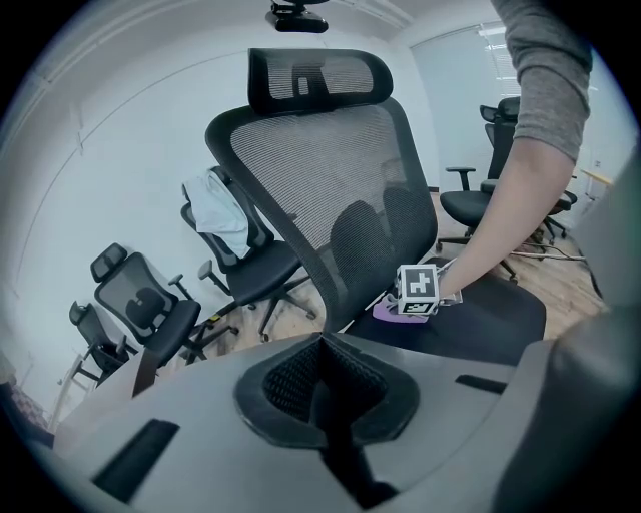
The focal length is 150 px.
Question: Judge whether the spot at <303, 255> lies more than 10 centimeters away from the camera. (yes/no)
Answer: Yes

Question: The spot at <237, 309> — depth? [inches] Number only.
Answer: 56.2

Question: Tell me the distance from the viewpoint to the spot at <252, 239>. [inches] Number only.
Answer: 43.5

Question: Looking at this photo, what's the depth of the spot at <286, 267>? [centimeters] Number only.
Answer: 86.0

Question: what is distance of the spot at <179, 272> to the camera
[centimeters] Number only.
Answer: 105.2

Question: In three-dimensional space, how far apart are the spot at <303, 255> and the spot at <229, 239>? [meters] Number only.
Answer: 0.966

